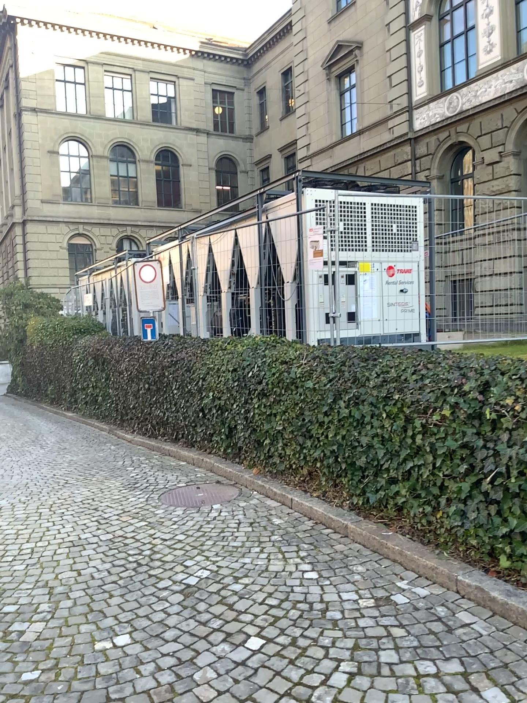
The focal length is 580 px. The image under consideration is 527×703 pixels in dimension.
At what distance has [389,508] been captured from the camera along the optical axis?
4004mm

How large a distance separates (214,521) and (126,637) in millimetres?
1519

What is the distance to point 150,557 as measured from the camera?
382 centimetres

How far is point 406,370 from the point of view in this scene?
4.12 m

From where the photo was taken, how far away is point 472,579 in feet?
10.4

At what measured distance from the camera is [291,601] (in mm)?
3174

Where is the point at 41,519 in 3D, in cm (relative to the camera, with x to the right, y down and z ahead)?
(-175, 139, 462)

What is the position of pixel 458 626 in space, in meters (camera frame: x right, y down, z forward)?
(0.96, 1.38, 2.85)

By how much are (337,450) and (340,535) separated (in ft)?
2.44

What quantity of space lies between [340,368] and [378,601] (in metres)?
1.98

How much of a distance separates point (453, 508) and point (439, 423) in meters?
0.52

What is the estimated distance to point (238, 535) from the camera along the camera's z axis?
411 centimetres

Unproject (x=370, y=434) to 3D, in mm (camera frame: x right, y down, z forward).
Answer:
(781, 650, 4211)

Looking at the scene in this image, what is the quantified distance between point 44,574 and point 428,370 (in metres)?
2.81

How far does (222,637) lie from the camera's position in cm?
288

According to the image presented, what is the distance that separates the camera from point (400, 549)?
359 cm

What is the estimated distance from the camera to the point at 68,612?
10.4 feet
